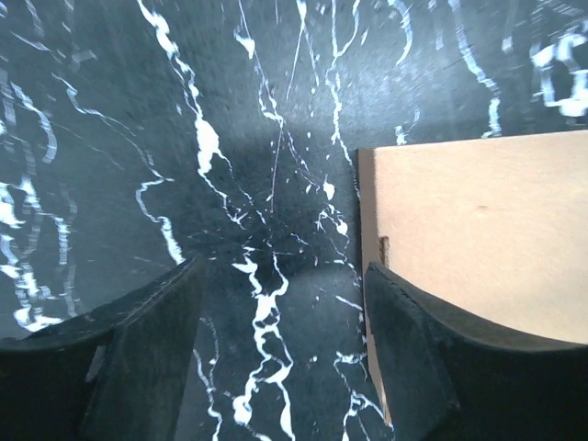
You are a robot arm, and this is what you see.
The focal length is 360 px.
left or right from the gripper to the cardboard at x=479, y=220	right
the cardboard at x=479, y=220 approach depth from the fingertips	0.025 meters
